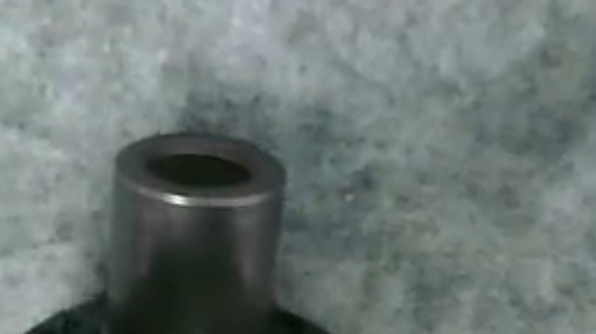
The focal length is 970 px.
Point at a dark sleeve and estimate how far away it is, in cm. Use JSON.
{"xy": [198, 285], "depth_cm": 10.3}
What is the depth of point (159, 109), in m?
0.116
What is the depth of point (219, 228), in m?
0.100
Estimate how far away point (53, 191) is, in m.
0.118
